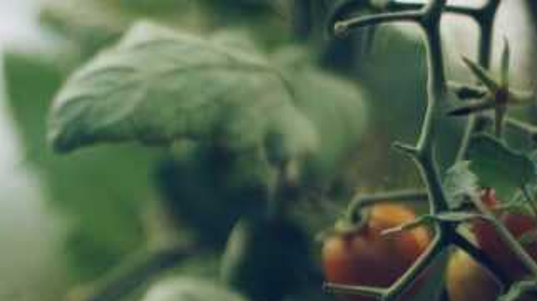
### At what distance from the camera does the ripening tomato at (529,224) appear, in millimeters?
482 millimeters.

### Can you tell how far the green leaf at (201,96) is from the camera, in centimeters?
51.9 centimeters.

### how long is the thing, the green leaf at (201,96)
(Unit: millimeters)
81 millimeters.

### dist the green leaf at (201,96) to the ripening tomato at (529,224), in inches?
3.7 inches.

